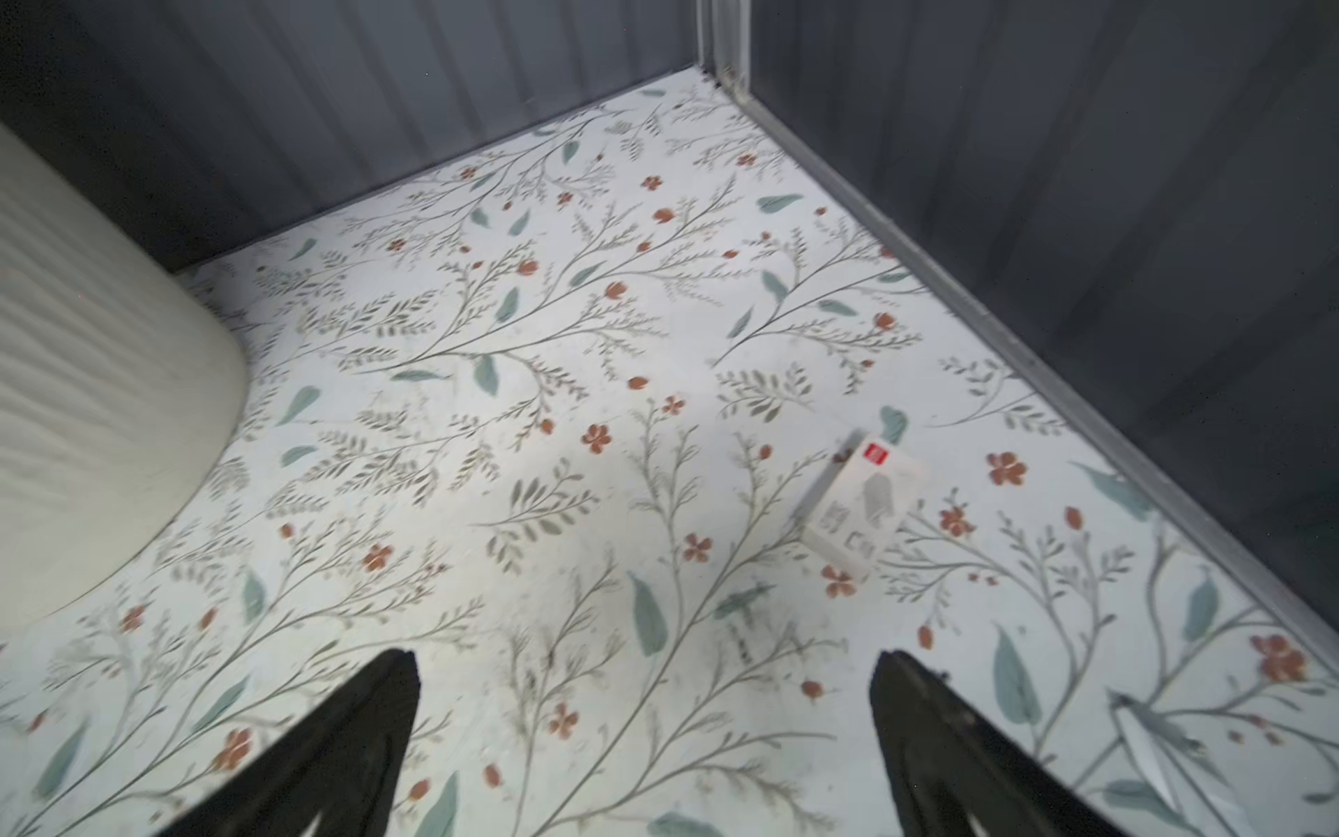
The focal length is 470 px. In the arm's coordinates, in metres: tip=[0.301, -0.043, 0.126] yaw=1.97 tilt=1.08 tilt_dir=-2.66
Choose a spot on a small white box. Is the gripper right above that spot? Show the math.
Small white box: at (865, 508)
Spot straight below the gripper: (688, 716)
Gap right in the image ≈ 0.083 m
Gap up in the image ≈ 0.068 m
Image right, in the arm's axes = (cos(yaw), sin(yaw)) = (cos(1.97), sin(1.97)) = (-0.389, 0.921)
Image up, in the arm's axes = (-sin(yaw), cos(yaw)) = (-0.921, -0.389)
Move = gap right × image right + gap up × image up = 0.083 × (-0.389, 0.921) + 0.068 × (-0.921, -0.389) = (-0.095, 0.050) m
New position = tip + move = (0.301, -0.043) + (-0.095, 0.050) = (0.206, 0.007) m
Distance to move = √((-0.095)² + 0.050²) = 0.107 m
Lined up (within 0.02 m)? 0.107 ≥ 0.02, so no
